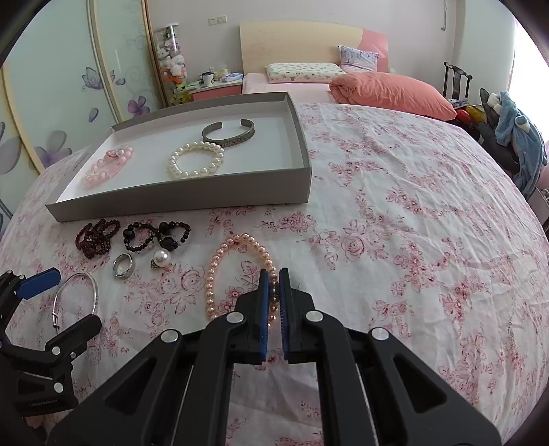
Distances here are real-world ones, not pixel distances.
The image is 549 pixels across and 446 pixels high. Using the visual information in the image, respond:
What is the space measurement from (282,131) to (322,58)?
1.990 m

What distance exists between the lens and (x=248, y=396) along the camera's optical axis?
8.3 cm

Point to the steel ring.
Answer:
[124,266]

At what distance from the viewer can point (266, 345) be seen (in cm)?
6.7

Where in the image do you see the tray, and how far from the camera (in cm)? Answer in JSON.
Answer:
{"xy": [192, 197], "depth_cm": 15.4}

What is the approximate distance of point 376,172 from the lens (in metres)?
0.192

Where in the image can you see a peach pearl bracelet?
[220, 271]

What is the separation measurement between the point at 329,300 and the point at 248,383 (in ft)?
0.220

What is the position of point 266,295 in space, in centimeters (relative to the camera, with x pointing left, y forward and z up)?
(0.4, 9.5, -3.4)

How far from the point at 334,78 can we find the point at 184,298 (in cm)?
147.2

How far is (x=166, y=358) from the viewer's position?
0.051 metres

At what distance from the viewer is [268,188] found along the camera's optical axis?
0.152m

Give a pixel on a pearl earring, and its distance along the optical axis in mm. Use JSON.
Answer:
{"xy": [160, 259], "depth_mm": 131}

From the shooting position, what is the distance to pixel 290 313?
8.1cm

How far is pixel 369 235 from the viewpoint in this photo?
0.146 metres

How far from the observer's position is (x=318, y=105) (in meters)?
0.316

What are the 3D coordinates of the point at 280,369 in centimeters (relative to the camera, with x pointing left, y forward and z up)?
(-0.3, 9.3, -7.8)

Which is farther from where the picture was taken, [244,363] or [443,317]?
[443,317]

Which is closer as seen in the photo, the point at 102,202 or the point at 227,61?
the point at 102,202

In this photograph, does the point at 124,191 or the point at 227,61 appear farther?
the point at 227,61

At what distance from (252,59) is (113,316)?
2.122 m
